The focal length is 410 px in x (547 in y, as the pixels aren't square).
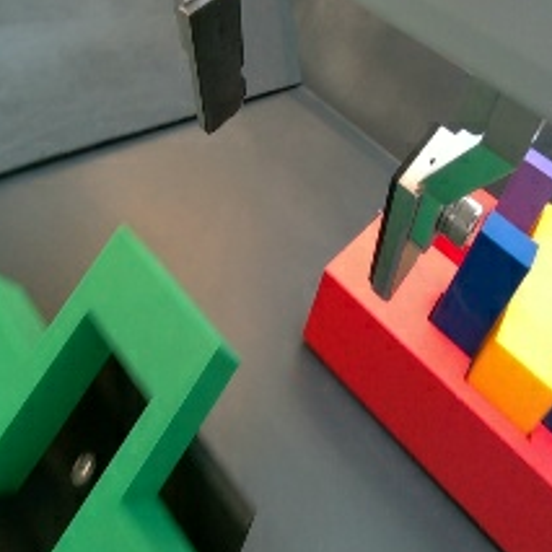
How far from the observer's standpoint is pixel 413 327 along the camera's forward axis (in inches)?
9.89

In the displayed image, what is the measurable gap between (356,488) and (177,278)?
0.161m

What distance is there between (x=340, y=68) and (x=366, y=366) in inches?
14.71

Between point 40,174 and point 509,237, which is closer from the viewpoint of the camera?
point 509,237

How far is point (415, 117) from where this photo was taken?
1.624ft

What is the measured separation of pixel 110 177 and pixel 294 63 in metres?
0.316

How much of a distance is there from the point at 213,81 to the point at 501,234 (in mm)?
175

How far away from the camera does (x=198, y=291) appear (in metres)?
0.294

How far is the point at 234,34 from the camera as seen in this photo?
14.9cm

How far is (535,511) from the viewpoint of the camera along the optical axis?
21.8 centimetres

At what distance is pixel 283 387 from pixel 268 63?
0.362 meters

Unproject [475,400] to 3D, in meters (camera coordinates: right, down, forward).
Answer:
(0.113, 0.053, 0.229)

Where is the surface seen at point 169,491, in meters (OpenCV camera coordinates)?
(-0.050, 0.076, 0.190)

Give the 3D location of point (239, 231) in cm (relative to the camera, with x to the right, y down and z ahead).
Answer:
(-3.1, -2.8, 34.6)

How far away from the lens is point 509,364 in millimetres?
221

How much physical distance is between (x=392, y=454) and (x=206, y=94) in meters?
0.203

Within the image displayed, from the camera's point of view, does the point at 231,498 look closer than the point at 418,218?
No

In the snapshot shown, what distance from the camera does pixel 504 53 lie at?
5.3 centimetres

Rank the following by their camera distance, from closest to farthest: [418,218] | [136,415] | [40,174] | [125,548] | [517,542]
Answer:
[418,218] → [125,548] → [136,415] → [517,542] → [40,174]

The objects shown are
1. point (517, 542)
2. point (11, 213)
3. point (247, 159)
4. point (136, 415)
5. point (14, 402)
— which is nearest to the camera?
point (14, 402)

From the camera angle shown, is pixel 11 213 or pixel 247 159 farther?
pixel 247 159

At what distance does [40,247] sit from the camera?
275mm

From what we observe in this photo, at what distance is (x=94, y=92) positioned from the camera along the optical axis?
350mm
